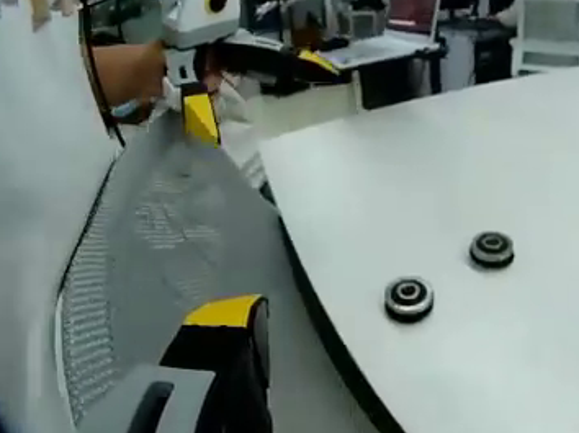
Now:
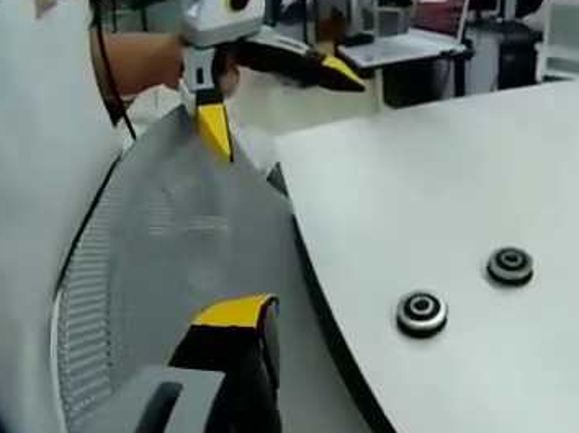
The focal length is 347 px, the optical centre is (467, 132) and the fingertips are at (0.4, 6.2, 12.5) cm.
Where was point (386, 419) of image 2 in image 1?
[381, 402]
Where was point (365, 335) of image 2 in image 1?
[354, 321]
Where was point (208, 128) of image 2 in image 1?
[195, 116]
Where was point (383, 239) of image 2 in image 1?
[367, 230]
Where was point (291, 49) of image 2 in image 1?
[268, 47]
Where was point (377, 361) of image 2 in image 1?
[366, 346]
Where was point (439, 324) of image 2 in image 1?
[425, 308]
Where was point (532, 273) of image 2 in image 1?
[513, 256]
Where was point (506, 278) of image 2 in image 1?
[488, 261]
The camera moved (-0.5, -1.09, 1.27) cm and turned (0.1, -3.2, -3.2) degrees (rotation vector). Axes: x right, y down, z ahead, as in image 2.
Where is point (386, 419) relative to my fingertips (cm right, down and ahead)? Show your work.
Match in image 1: (381, 402)
Lens distortion: too large to triangulate
Estimated depth ≈ 17.7 cm
Right of the camera ≈ -5.7 cm
Down from the camera ≈ 20.2 cm
From the fingertips = (right, down, depth) - fingertips = (-5.7, 20.2, 17.7) - (0.4, 6.2, 12.5) = (-6.1, 14.0, 5.2) cm
Would the fingertips close on that exact spot? no
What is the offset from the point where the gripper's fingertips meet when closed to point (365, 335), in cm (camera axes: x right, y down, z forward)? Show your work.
Match in image 1: (354, 321)
Lens distortion: too large to triangulate
Estimated depth ≈ 24.1 cm
Right of the camera ≈ -8.4 cm
Down from the camera ≈ 16.7 cm
From the fingertips = (right, down, depth) - fingertips = (-8.4, 16.7, 24.1) - (0.4, 6.2, 12.5) = (-8.8, 10.5, 11.6) cm
Would the fingertips close on that exact spot? no
